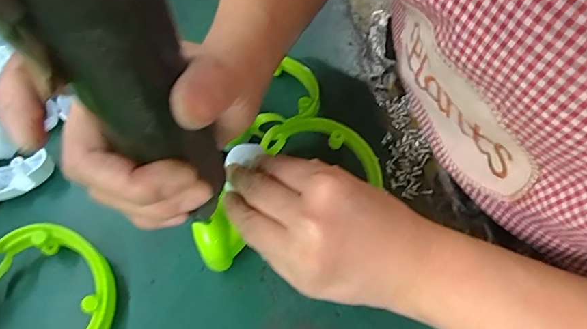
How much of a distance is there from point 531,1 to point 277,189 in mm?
137

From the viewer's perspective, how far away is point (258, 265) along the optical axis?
0.978ft

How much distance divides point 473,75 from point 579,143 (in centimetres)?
5.0

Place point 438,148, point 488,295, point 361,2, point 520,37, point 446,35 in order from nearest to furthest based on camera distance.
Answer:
point 520,37, point 446,35, point 488,295, point 438,148, point 361,2

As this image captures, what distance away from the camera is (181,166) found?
0.545 feet

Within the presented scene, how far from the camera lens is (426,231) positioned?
0.230 metres

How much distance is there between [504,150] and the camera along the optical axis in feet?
0.720

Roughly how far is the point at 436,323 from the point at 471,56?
0.454 feet

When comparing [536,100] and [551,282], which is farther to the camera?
[551,282]

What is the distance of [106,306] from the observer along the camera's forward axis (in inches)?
10.65

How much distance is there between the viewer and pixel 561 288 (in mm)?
208

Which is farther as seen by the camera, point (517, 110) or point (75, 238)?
point (75, 238)

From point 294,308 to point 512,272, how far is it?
0.433 feet

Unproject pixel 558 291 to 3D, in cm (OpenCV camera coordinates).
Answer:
(12.8, 6.1, 20.7)

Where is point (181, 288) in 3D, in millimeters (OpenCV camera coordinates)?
(-76, 84, 289)

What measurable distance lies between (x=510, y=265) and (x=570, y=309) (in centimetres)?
3.1

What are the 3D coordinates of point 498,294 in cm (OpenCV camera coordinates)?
(10.1, 6.4, 21.2)

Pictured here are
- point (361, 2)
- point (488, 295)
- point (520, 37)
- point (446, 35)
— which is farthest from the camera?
point (361, 2)

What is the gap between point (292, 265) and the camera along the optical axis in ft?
0.718

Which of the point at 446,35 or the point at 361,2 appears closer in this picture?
the point at 446,35

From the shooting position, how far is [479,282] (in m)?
0.217

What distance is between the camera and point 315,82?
0.353m

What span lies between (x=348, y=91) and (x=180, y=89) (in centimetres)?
26.1
